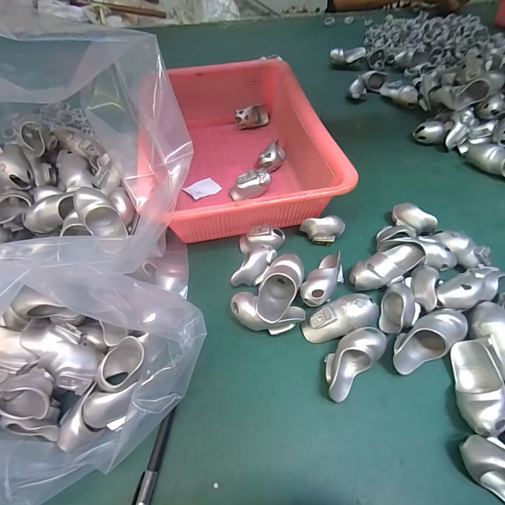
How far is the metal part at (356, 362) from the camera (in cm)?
29.5
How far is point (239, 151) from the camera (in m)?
0.422
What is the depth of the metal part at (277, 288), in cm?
34.3
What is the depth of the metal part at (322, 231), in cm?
40.2
